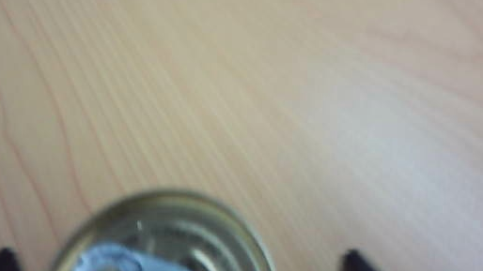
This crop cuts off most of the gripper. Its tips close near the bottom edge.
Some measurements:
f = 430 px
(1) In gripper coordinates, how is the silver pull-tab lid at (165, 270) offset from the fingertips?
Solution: Estimate: 9 millimetres left, 34 millimetres down and 24 millimetres forward.
